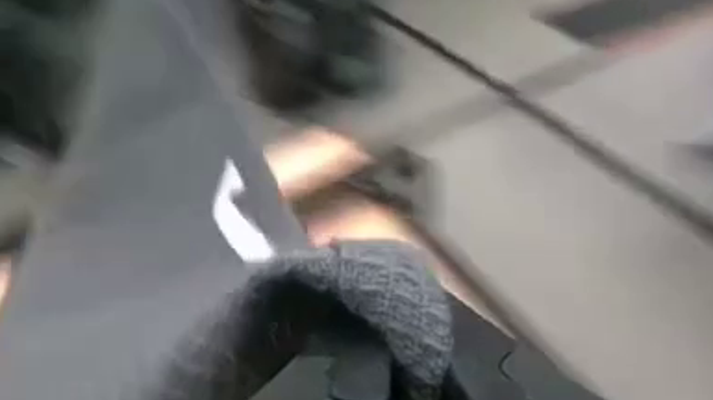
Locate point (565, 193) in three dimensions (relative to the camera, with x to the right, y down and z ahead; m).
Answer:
(0.721, -0.024, 2.094)

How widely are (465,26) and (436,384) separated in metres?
3.14

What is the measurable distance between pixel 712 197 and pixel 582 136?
0.50 m

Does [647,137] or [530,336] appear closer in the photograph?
[530,336]

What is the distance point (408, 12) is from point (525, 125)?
119.3cm

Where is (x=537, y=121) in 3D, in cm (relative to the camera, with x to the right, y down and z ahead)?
(72.2, -31.6, 240.9)

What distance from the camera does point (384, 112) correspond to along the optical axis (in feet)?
8.55

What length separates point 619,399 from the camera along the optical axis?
1.53 m

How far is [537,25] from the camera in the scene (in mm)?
2940

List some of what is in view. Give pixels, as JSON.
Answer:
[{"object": "white tag", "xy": [237, 215]}]

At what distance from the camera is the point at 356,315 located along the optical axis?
0.261 feet

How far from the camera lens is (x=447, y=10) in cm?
320.8

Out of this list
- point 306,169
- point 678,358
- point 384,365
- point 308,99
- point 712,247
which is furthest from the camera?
point 308,99

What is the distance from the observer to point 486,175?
222.3 cm

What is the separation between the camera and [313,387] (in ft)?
0.20

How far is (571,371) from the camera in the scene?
1.61 meters

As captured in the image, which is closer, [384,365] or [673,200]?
[384,365]

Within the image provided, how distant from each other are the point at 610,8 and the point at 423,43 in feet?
3.06
